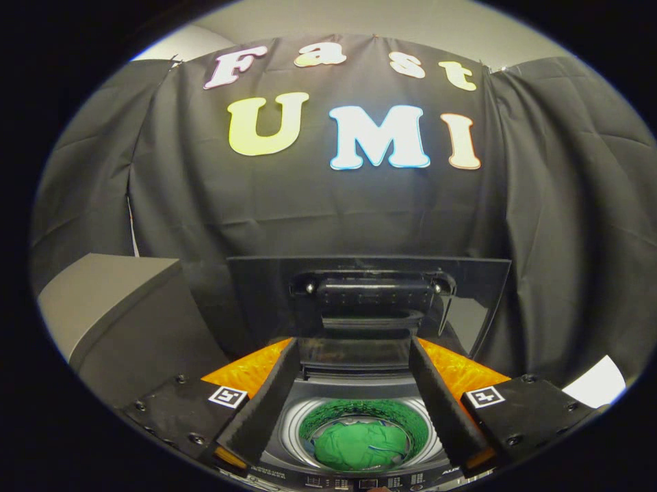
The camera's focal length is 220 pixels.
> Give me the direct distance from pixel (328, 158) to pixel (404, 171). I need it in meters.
0.281 m.
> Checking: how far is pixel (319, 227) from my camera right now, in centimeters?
80.1 cm.
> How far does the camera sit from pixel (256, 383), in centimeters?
8.4 cm.
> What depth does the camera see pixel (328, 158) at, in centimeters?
74.6 cm.
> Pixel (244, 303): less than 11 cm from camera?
No.
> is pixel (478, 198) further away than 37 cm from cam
Yes.
